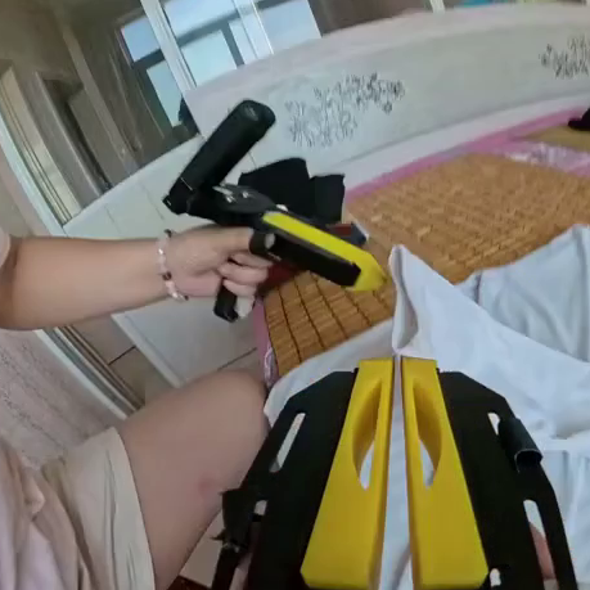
Which one is more in the foreground, point (288, 250) or point (445, 543)? Answer in a sentence. Point (445, 543) is the nearer one.
Of the two, point (321, 192) and point (572, 334), which is closest to the camera? Answer in a sentence. Pretty sure it's point (572, 334).
What's the distance between point (334, 498) and point (321, 192)? Tell me briefly. Approximately 71.2 cm.
How far from the camera would you say point (462, 474) is? Tell me briefly. Roughly 6.4 cm from the viewpoint.
